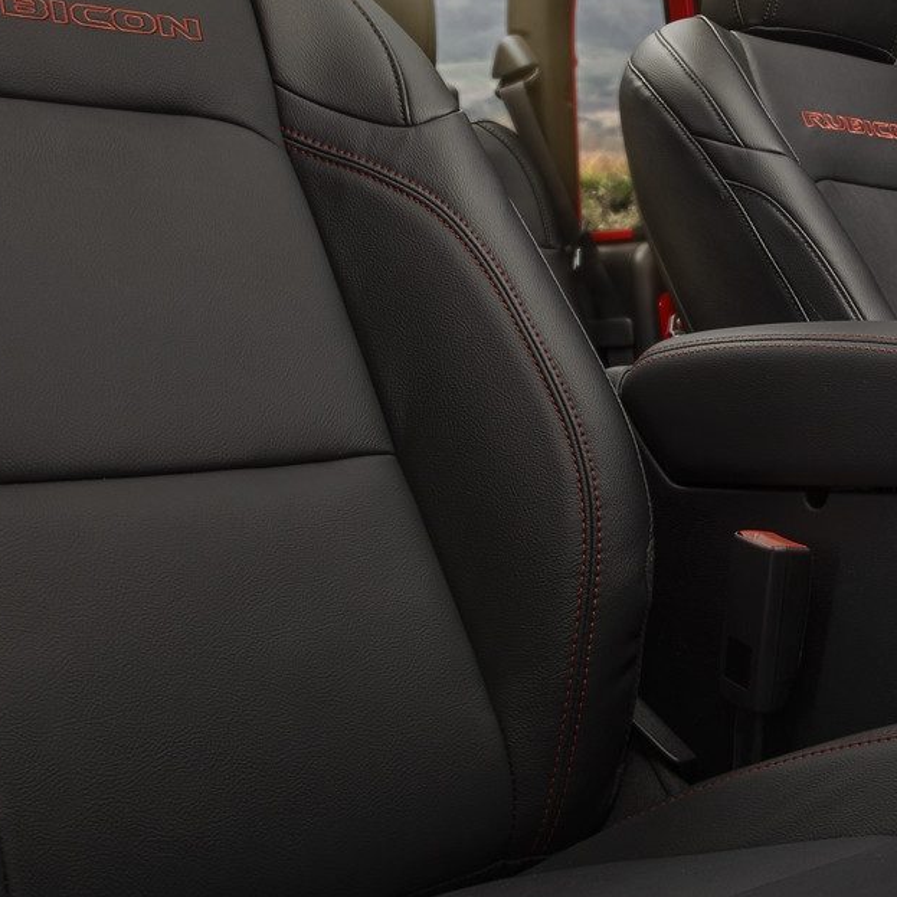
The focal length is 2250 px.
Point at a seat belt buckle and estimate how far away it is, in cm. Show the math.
Position in the image: (765, 619)
Edges: (753, 711), (772, 534)
Size in the image = √((772 - 753)² + (711 - 534)²) = 178 px
True size ≈ 9.9 cm
Depth = focal length × true size / size in the image = 2250 × 9.9 / 178 = 125.1 cm
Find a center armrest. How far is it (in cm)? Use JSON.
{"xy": [893, 403], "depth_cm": 120.9}
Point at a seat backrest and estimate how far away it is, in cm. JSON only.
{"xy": [78, 343], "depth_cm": 105.5}
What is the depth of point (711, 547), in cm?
131.2
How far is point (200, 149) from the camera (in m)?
1.143
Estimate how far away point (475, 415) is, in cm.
111.4
